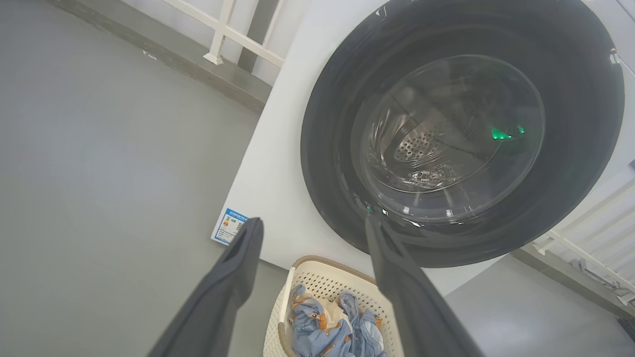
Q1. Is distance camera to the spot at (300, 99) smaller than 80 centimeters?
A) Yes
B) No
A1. A) Yes

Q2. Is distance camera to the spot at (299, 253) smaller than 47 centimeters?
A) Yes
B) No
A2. B) No

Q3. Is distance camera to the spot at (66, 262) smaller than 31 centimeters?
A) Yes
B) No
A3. B) No

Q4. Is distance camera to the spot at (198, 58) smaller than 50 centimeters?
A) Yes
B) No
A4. B) No

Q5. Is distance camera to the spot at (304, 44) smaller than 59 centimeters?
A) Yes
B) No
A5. A) Yes

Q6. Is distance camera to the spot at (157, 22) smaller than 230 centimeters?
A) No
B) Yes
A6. B) Yes

